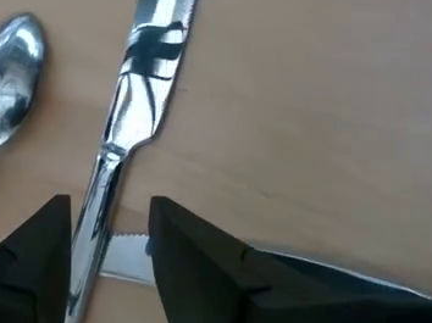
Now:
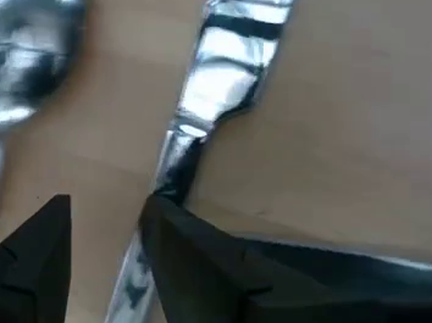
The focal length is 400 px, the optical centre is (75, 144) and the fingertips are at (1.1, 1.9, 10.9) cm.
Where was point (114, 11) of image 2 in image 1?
[63, 68]
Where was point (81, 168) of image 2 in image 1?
[39, 185]
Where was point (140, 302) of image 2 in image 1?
[74, 309]
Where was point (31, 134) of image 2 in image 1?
[4, 159]
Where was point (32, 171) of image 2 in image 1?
[5, 187]
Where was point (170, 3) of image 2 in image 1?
[100, 63]
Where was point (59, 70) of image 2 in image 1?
[25, 110]
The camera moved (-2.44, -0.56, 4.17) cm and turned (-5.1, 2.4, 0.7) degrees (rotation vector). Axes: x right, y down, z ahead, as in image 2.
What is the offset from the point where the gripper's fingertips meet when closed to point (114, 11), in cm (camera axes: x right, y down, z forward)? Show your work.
In image 1: (63, 68)
Lens distortion: small
With the camera's turn undone = (63, 68) rotated by (5.1, -2.4, -0.7) degrees = (45, 30)
Disparity in x = 45 − 114 = -69 px
Pixels from centre = 45 − 75 = -30 px
Depth = (focal length × move right − pixels from centre × move ahead) / disparity = (400 × (-2.44) − (-30) × 4.17) / (-69) = (-976 − (-125.1)) / (-69) = -850.9 / (-69) = 12.3 cm
Right of the camera = (x − centre x) × depth / focal length = (114 − 75) × 12.3 / 400 = 1.2 cm
Down from the camera = (y − centre y) × depth / focal length = (11 − 144) × 12.3 / 400 = -4.1 cm
Offset = (right, down, depth) − fingertips = (1.2, -4.1, 12.3) − (1.1, 1.9, 10.9) = (0.1, -6.0, 1.4) cm
Between the fingers? no
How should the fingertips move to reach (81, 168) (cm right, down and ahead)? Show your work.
In image 1: (39, 185)
Lens distortion: small
With the camera's turn undone = (39, 185) rotated by (5.1, -2.4, -0.7) degrees = (23, 150)
Disparity in x = 23 − 81 = -58 px
Pixels from centre = 23 − 75 = -52 px
Depth = (focal length × move right − pixels from centre × move ahead) / disparity = (400 × (-2.44) − (-52) × 4.17) / (-58) = (-976 − (-216.84)) / (-58) = -759.16 / (-58) = 13.1 cm
Right of the camera = (x − centre x) × depth / focal length = (81 − 75) × 13.1 / 400 = 0.2 cm
Down from the camera = (y − centre y) × depth / focal length = (168 − 144) × 13.1 / 400 = 0.8 cm
Offset = (right, down, depth) − fingertips = (0.2, 0.8, 13.1) − (1.1, 1.9, 10.9) = (-0.9, -1.1, 2.2) cm
Between the fingers? no
